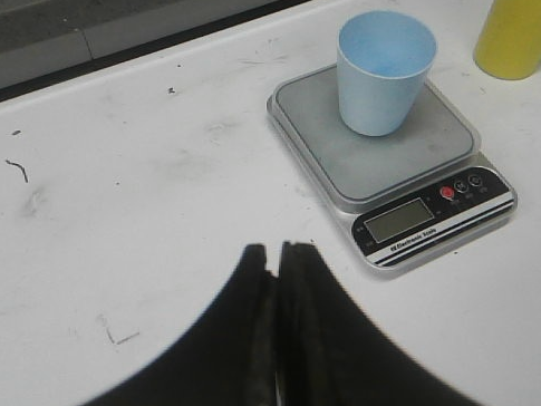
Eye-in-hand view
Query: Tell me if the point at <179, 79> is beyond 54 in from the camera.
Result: no
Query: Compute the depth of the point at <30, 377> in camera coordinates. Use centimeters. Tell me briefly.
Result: The distance from the camera to the point at <30, 377> is 39.4 cm.
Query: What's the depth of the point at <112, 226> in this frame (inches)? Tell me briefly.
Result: The depth of the point at <112, 226> is 18.0 in.
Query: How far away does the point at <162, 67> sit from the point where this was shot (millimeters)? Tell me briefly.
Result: From the viewpoint of this photo, the point at <162, 67> is 557 mm away.
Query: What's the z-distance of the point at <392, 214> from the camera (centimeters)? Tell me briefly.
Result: The depth of the point at <392, 214> is 43.5 cm.
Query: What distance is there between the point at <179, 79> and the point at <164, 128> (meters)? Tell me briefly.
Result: From the point at <179, 79> to the point at <164, 128> it is 0.064 m.
